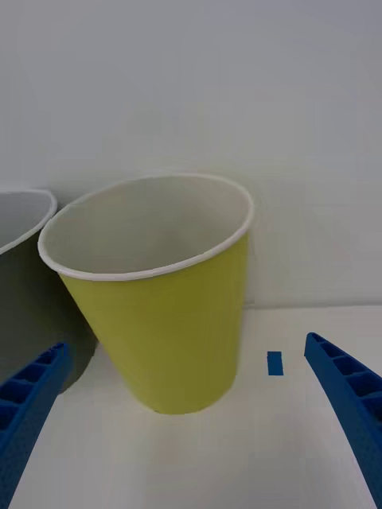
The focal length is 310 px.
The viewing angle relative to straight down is 57°.
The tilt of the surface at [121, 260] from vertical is 6°.
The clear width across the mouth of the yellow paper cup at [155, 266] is 193 mm.
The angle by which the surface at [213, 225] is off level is 85°.
